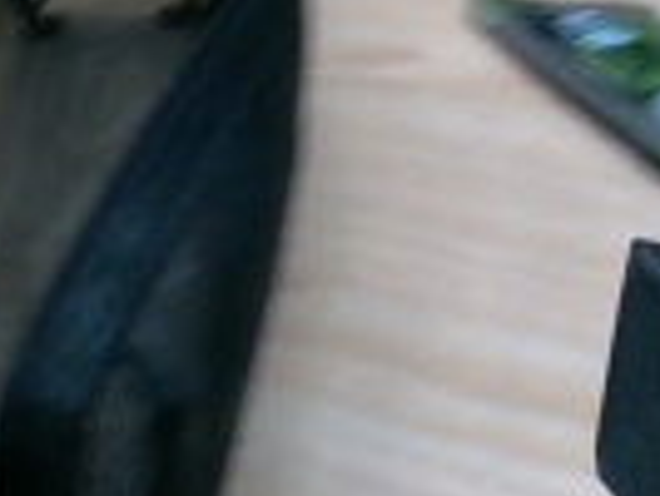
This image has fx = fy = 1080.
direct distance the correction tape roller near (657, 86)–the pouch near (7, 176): 16 cm
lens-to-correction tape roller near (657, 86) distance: 27 cm
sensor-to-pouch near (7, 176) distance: 26 cm
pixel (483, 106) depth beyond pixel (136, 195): 13 cm
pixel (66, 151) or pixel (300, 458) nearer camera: Pixel (300, 458)
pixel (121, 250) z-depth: 15 cm
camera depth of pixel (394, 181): 27 cm
